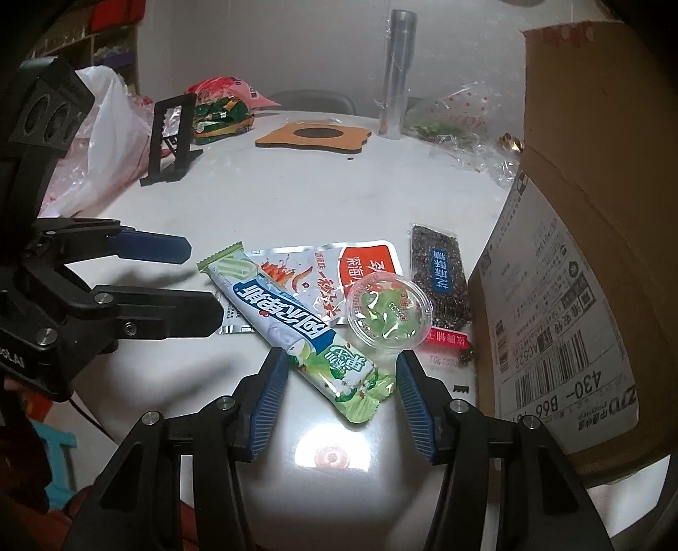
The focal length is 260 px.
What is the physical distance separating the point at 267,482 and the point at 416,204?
0.279m

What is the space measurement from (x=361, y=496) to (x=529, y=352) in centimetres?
9.7

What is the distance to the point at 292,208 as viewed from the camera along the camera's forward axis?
0.243 m

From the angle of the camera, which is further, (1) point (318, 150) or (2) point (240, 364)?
(1) point (318, 150)

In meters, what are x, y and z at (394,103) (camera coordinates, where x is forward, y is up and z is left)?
(0.421, 0.372, -0.113)

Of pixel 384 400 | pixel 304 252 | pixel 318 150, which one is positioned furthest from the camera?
pixel 318 150

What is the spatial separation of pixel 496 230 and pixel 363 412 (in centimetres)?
12.9

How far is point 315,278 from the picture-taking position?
6.64 inches

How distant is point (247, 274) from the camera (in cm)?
15.6

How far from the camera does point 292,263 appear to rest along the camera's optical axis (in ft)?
0.589

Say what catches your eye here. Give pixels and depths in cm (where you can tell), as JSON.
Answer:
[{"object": "dark seaweed bar", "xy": [440, 276], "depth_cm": 17.3}, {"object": "long green-and-white candy packet", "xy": [292, 322], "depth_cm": 13.5}, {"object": "clear jelly cup", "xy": [387, 314]}, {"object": "open cardboard box", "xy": [572, 276]}]

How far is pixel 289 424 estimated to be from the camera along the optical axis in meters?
0.113

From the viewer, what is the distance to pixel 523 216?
0.104m

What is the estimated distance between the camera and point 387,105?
16.92 inches

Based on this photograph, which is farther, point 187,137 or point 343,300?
point 187,137

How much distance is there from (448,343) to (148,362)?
0.181 m

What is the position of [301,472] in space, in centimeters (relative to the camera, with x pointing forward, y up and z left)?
(9.7, -8.5, 1.7)

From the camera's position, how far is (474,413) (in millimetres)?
70
